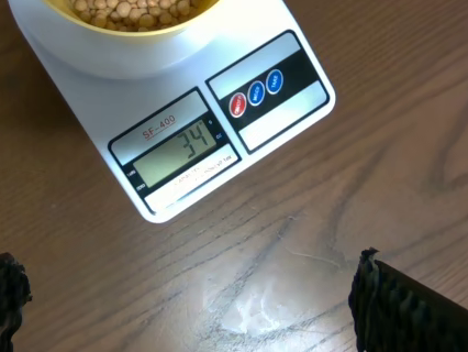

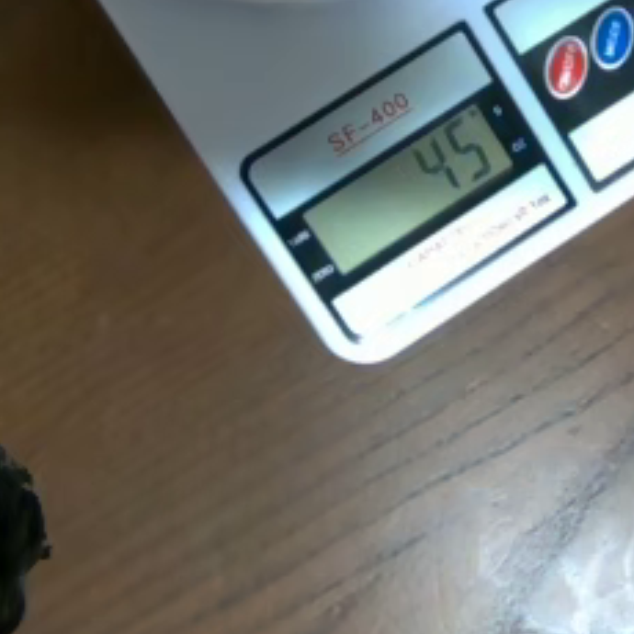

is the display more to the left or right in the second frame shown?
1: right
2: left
1: right

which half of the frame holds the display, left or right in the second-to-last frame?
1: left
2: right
1: left

